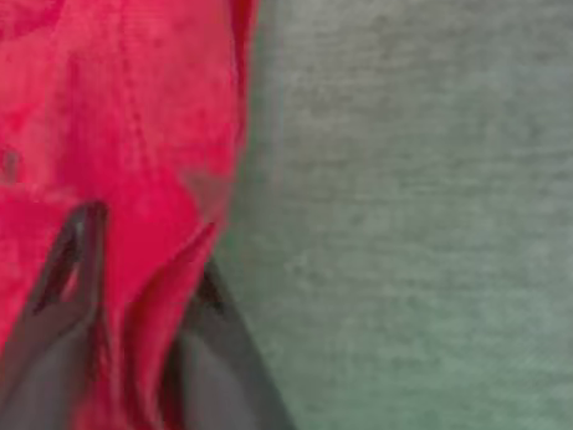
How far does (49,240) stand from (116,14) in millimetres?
37

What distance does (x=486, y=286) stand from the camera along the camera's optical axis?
0.098 meters

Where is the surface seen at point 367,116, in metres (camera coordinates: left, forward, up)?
(-0.011, 0.093, 0.014)

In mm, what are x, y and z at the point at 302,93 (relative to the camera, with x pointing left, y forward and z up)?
(-2, 92, 18)

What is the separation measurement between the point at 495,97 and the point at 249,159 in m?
0.035

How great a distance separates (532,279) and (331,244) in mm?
28

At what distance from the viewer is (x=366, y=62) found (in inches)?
3.62

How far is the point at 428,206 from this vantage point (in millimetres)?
96

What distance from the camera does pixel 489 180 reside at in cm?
9.6

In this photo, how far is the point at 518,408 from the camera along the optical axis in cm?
10.1

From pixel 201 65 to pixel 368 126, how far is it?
26 millimetres

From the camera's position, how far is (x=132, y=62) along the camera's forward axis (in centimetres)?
8.4

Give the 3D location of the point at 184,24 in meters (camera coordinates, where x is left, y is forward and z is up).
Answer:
(0.014, 0.083, 0.026)

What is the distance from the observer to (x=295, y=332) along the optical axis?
0.099m

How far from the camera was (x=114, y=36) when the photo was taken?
0.276 feet

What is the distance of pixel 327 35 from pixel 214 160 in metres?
0.025

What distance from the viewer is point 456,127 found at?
94 millimetres
